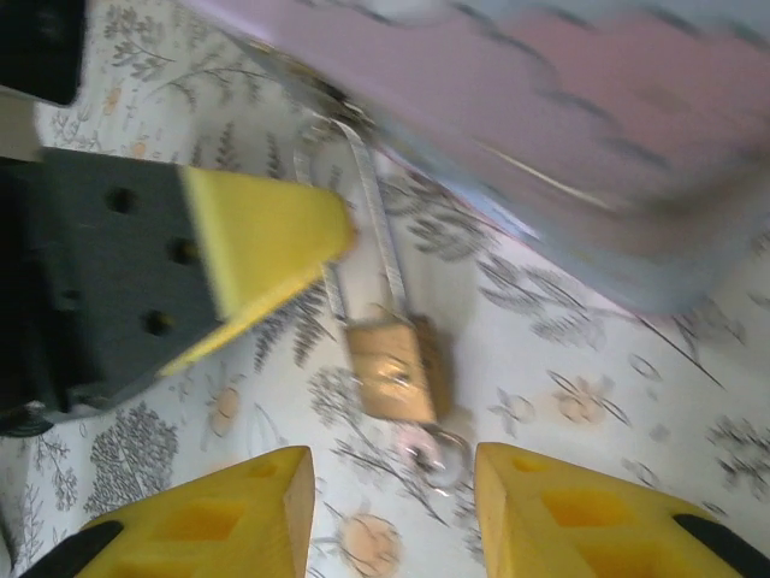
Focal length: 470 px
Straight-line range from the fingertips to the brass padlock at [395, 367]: 3.1 cm.
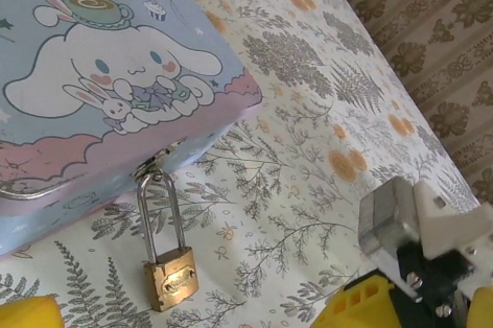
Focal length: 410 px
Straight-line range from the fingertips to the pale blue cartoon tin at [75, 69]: 13.6 cm.
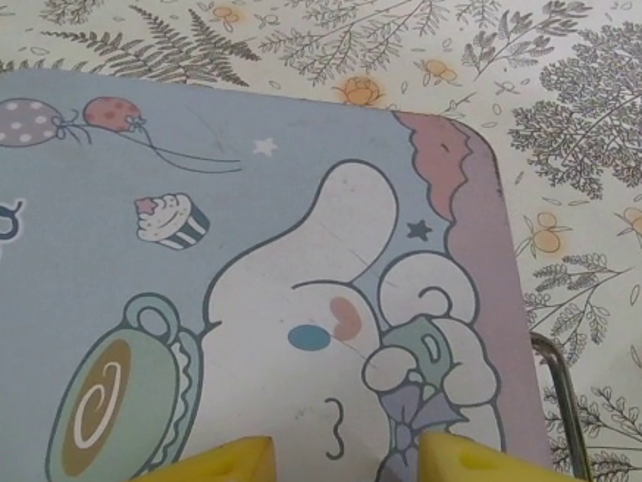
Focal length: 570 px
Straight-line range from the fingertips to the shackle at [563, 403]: 11.8 cm.
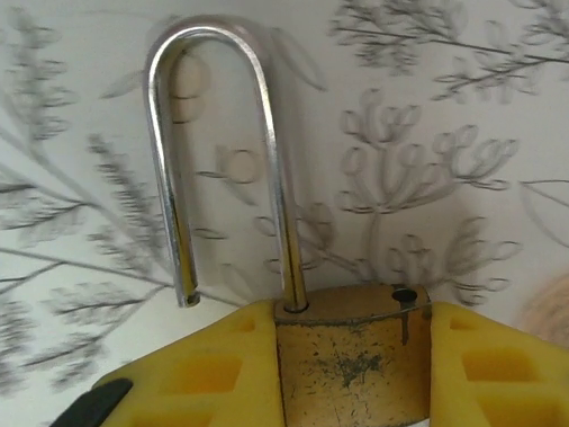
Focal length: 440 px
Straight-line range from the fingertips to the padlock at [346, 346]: 1.4 cm.
